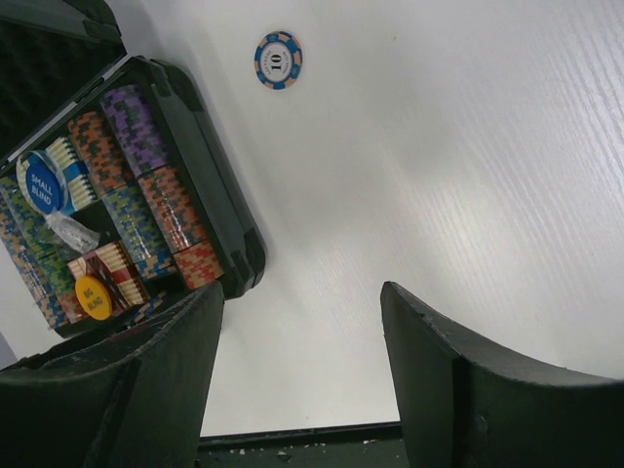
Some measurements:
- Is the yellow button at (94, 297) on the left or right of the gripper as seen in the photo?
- Left
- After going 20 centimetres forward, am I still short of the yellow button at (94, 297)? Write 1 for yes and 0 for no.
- 0
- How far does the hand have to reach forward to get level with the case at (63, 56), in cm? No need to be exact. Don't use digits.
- Twenty-one centimetres
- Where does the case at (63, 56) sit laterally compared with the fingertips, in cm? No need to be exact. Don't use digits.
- Left nineteen centimetres
